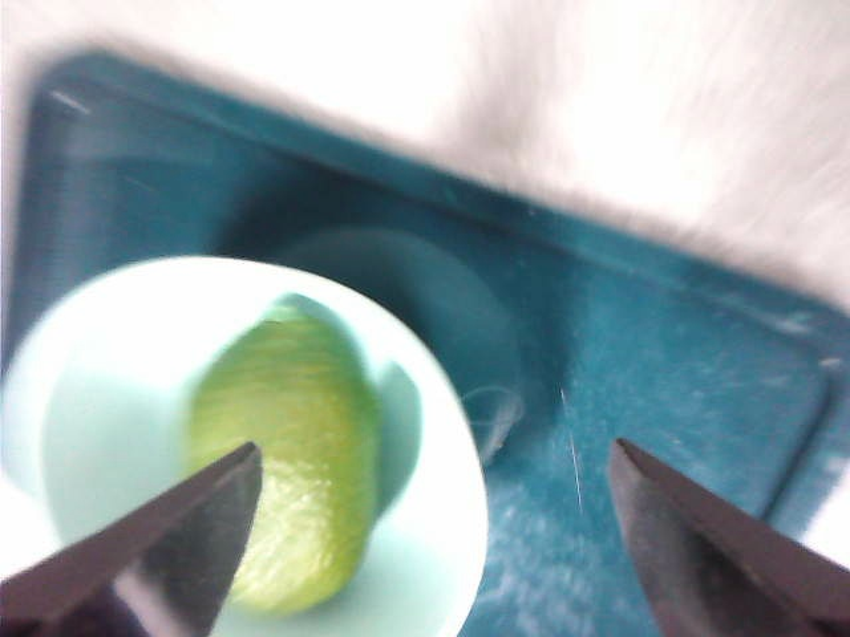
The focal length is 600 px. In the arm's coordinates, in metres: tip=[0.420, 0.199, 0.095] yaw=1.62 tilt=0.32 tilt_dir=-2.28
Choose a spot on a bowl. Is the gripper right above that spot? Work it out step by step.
Bowl: at (438, 531)
Going straight down, the gripper lands at: (456, 433)
Error right in the image ≈ -0.008 m
Error up in the image ≈ -0.035 m
Image right, in the arm's axes = (cos(yaw), sin(yaw)) = (cos(1.62), sin(1.62)) = (-0.049, 0.999)
Image up, in the arm's axes = (-sin(yaw), cos(yaw)) = (-0.999, -0.049)
Move = error right × image right + error up × image up = -0.008 × (-0.049, 0.999) + (-0.035) × (-0.999, -0.049) = (0.035, -0.006) m
Goal = tip + move = (0.420, 0.199) + (0.035, -0.006) = (0.455, 0.193) m
Length of the move = √(0.035² + (-0.006)²) = 0.036 m
Lined up (within 0.02 m)? 0.036 ≥ 0.02, so no
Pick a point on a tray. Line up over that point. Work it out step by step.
Tray: at (663, 372)
Going straight down, the gripper lands at: (456, 433)
Error right in the image ≈ 0.050 m
Error up in the image ≈ 0.009 m
Image right, in the arm's axes = (cos(yaw), sin(yaw)) = (cos(1.62), sin(1.62)) = (-0.049, 0.999)
Image up, in the arm's axes = (-sin(yaw), cos(yaw)) = (-0.999, -0.049)
Move = error right × image right + error up × image up = 0.050 × (-0.049, 0.999) + 0.009 × (-0.999, -0.049) = (-0.011, 0.050) m
Goal = tip + move = (0.420, 0.199) + (-0.011, 0.050) = (0.409, 0.249) m
Length of the move = √((-0.011)² + 0.050²) = 0.051 m
Lined up to begin with (within 0.02 m)? 0.051 ≥ 0.02, so no
